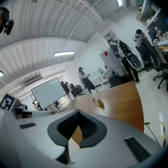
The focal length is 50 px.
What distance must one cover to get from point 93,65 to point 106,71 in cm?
124.5

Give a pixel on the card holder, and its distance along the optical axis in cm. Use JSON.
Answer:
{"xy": [98, 101], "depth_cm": 38.6}

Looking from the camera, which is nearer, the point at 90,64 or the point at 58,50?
the point at 58,50

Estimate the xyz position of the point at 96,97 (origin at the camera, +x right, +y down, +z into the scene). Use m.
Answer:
(0.108, 0.112, 0.398)

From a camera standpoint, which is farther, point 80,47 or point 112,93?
point 80,47

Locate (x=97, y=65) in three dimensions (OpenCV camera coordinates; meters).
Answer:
(0.794, -1.104, 2.788)

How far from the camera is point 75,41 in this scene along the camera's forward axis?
1990 millimetres

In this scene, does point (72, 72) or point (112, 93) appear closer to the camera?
point (112, 93)

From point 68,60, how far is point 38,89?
2927 millimetres

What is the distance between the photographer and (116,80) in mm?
1578

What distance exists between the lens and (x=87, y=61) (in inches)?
119.80

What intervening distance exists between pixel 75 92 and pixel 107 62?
2389 mm

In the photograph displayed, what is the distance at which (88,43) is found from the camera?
246.9 cm

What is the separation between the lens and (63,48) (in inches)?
74.30

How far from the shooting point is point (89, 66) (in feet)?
10.23

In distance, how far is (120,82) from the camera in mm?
1542

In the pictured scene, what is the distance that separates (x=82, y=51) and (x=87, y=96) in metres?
3.22

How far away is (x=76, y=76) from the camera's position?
4272mm
